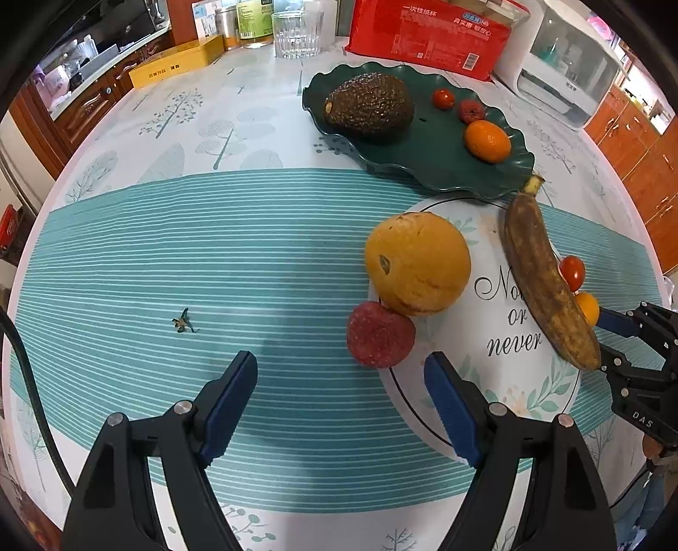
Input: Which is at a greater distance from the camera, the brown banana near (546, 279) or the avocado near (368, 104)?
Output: the avocado
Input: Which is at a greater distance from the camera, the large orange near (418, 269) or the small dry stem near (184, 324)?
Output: the small dry stem
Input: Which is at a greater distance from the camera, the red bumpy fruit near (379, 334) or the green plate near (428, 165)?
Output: the green plate
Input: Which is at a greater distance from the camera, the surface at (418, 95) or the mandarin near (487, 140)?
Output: the surface at (418, 95)
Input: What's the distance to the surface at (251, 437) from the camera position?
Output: ~0.12 m
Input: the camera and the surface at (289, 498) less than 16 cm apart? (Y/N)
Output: Y
